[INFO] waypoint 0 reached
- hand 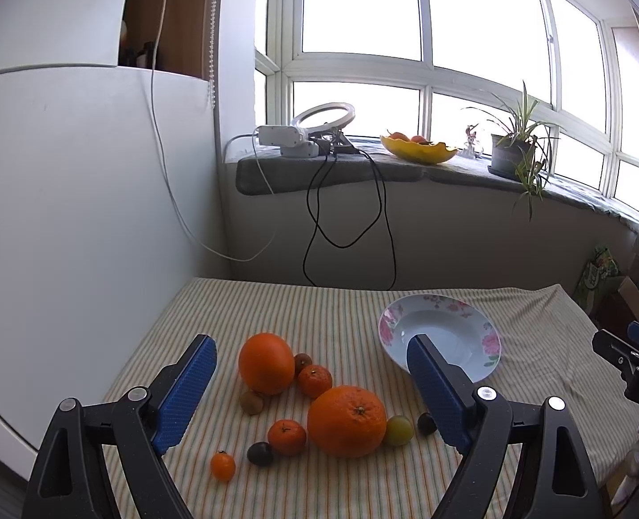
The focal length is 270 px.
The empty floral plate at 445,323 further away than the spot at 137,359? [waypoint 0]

yes

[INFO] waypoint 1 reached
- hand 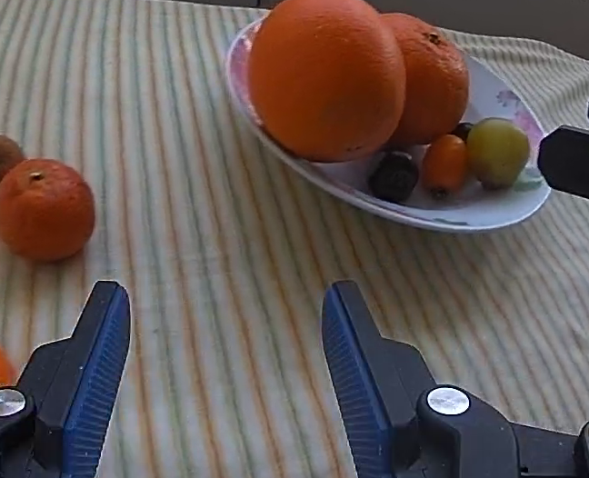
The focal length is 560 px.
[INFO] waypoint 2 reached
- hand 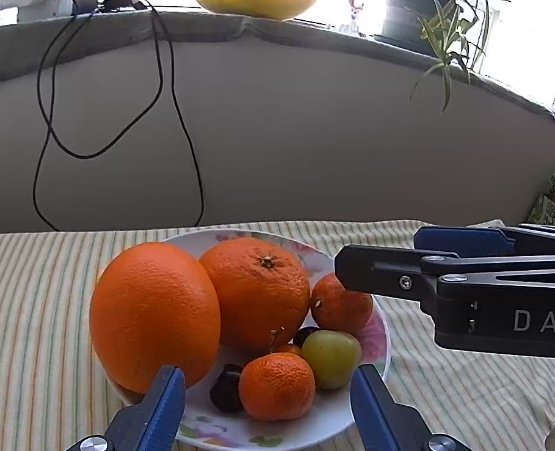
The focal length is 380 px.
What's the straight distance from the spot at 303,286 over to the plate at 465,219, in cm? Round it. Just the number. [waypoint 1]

8

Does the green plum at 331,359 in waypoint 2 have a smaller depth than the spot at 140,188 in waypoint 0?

yes

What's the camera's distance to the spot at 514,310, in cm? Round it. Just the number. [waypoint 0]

40

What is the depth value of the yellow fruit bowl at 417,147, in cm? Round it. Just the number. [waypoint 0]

56

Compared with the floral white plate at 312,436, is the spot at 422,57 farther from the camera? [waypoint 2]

yes

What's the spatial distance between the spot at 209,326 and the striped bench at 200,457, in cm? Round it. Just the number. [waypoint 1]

5

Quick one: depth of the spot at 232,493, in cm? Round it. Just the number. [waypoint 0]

17

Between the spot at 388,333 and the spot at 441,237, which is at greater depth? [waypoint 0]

spot at 441,237

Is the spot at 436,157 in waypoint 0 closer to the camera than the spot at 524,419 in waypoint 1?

no

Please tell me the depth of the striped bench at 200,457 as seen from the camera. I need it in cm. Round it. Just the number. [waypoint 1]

16

